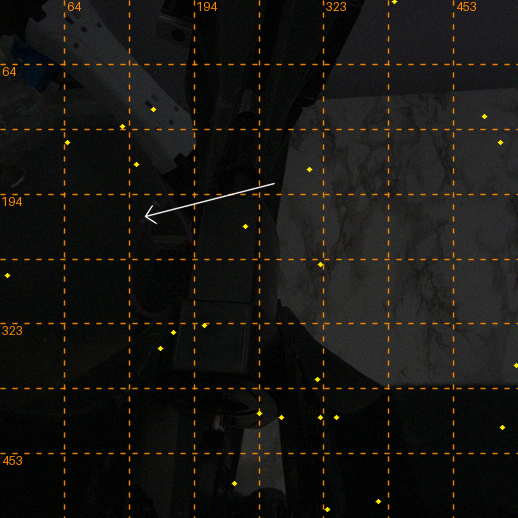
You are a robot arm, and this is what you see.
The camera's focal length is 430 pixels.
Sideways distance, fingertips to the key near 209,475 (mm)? 3 left
